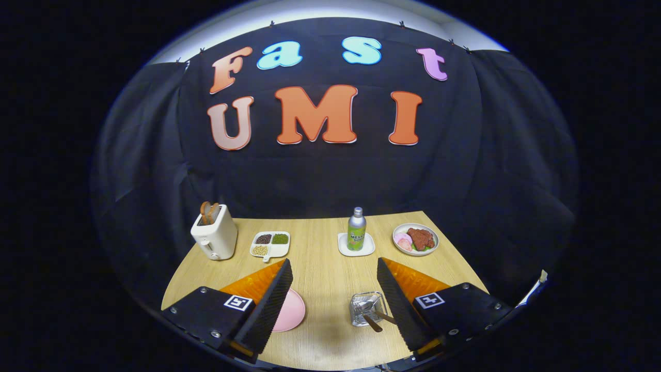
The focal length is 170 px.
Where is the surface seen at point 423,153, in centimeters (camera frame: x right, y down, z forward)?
(44.8, -23.0, 75.8)

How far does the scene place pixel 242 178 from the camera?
81.8 cm

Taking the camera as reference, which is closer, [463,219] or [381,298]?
[381,298]

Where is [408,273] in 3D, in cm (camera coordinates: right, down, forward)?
(5.4, 6.8, 10.3)

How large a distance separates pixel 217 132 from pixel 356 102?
725 millimetres

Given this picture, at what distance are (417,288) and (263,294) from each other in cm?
9.7

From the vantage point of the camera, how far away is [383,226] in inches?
28.60

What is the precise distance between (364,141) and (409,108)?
303 millimetres

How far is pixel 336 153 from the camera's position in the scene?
2.500 ft

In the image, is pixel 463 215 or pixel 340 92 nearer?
pixel 340 92

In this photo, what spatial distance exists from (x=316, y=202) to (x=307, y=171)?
19.2 centimetres

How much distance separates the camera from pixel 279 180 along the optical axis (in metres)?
0.82

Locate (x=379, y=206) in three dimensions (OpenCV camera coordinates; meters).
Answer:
(0.243, 0.085, 0.895)

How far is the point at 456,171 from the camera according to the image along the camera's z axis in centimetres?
78.9

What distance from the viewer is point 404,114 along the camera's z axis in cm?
67.0

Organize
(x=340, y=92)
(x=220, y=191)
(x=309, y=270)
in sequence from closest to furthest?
1. (x=309, y=270)
2. (x=340, y=92)
3. (x=220, y=191)

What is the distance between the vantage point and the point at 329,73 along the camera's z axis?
0.57 meters

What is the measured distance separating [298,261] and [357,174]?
0.52 m

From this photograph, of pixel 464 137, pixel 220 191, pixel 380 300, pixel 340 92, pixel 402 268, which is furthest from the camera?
pixel 220 191

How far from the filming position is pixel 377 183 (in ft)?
2.74

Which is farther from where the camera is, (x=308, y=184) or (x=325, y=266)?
(x=308, y=184)

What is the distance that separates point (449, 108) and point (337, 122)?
615 mm

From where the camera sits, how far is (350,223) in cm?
52.9
